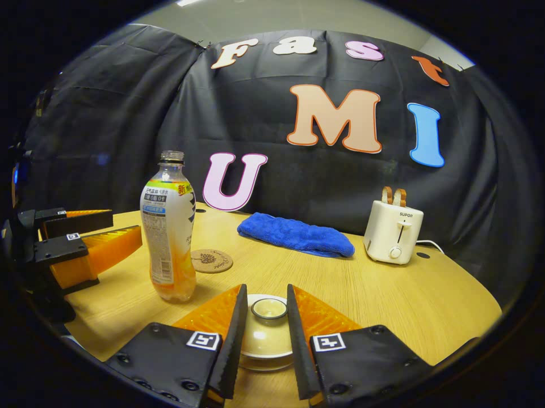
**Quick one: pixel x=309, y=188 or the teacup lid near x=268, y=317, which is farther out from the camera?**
Pixel x=309, y=188.

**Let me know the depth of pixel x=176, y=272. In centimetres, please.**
16.3cm.

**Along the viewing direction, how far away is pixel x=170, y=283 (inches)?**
6.3in.

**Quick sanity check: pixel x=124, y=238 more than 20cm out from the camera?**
No.

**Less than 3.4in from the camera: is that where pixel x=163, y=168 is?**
No.

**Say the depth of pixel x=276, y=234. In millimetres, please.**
491mm.

